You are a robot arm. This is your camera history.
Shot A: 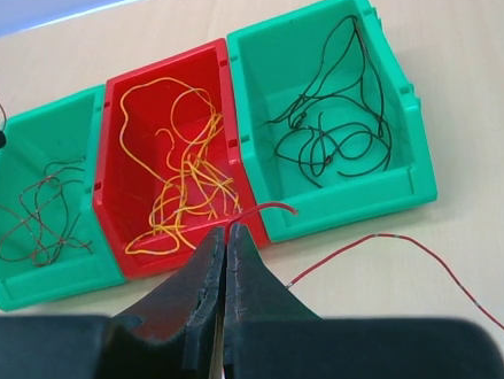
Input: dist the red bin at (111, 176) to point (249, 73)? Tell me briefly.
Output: Roughly 14.6 cm.
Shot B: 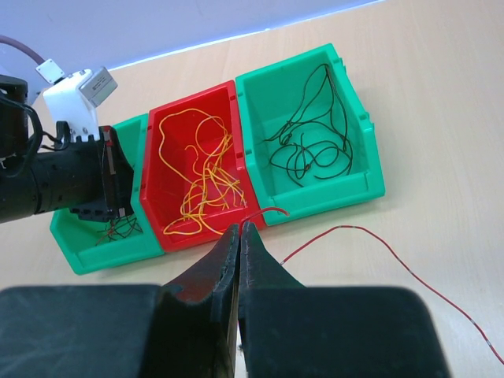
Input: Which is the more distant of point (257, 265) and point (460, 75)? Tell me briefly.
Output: point (460, 75)
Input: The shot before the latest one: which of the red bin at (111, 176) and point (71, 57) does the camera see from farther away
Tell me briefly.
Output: point (71, 57)
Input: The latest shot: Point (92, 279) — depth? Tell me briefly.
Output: The camera is 39.4 cm from point (92, 279).
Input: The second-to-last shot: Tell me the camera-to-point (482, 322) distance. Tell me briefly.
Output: Maybe 28.2 cm.
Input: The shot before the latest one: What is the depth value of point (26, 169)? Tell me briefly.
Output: Close to 44.4 cm.
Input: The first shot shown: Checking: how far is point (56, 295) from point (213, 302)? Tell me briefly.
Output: Roughly 32.9 cm in a straight line.
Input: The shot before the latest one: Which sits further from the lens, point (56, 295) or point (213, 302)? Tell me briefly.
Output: The farther one is point (56, 295).
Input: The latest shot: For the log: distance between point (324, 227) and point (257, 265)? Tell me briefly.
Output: Straight line: 24.4 cm.
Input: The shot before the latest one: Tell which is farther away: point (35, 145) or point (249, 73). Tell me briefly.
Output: That's point (35, 145).
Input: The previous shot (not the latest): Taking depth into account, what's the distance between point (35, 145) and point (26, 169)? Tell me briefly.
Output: About 3.0 cm, straight-line.
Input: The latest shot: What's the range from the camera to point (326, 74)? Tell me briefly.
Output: Close to 36.9 cm.
